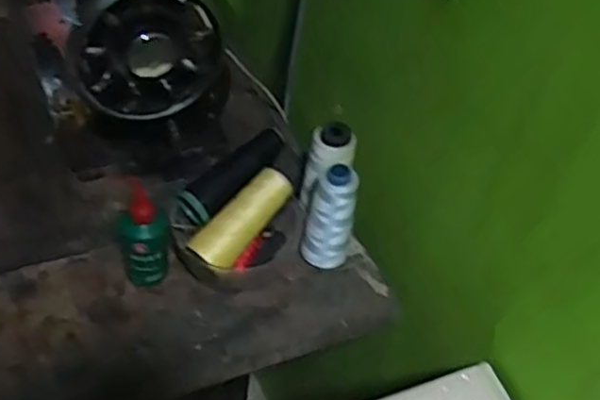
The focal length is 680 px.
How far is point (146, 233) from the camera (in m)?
0.603
